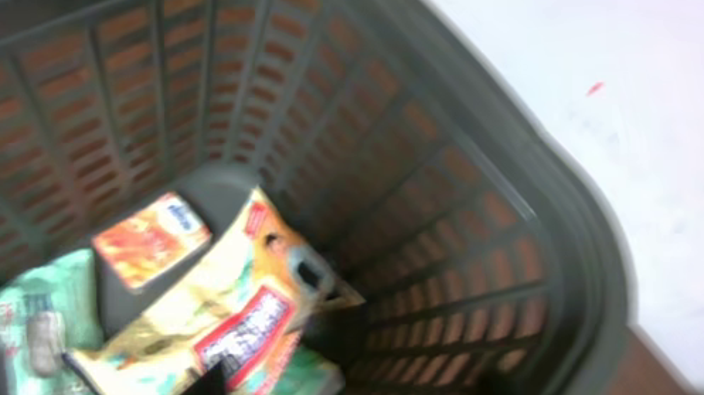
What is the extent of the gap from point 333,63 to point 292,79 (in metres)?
0.042

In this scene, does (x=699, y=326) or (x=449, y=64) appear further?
(x=699, y=326)

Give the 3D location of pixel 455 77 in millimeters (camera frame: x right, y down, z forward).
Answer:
(56, -65, 254)

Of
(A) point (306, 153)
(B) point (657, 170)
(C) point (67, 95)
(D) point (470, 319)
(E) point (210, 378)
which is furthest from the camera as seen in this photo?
(B) point (657, 170)

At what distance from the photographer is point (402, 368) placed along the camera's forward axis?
32.9cm

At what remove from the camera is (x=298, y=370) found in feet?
1.189

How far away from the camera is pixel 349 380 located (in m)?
0.375

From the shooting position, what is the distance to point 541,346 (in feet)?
0.774

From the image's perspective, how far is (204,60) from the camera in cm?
30.0

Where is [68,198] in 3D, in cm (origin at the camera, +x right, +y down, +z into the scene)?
(-19.4, 0.1, 31.1)

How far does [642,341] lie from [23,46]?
70.7 cm

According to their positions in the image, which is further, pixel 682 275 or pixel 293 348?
pixel 682 275

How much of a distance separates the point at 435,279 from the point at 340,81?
0.517 feet

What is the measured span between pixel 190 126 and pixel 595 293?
0.971 feet

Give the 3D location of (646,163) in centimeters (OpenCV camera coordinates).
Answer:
(30.4, -3.5, 47.6)

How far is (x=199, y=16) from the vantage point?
0.264 meters

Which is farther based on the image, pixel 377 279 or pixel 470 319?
pixel 377 279

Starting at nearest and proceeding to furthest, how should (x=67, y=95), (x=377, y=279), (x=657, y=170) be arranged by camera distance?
(x=67, y=95)
(x=377, y=279)
(x=657, y=170)

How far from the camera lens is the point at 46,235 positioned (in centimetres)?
32.6

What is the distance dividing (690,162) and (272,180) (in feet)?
1.320

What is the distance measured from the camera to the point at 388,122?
0.969 feet

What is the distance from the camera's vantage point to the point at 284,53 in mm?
308

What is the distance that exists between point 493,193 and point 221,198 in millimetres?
258
